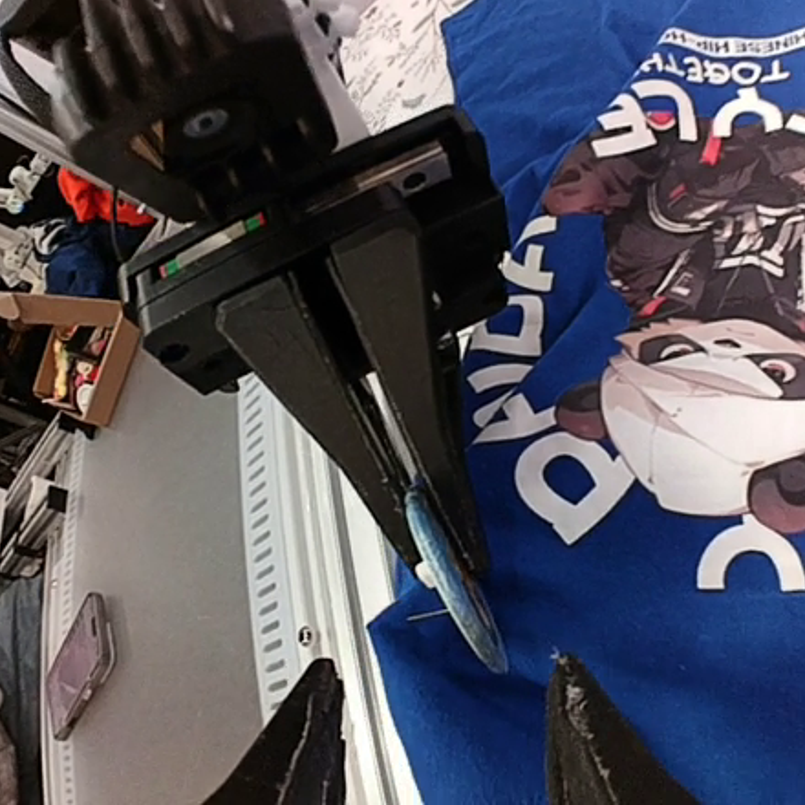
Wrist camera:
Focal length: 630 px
Tell me which way, left or right, the TCP should go for the T-shirt at (743,379).
Answer: Right
How far past the fingertips, in the pointing direction, is the T-shirt at (743,379)? Round it. Say it as you would aloud.
Answer: Nine centimetres
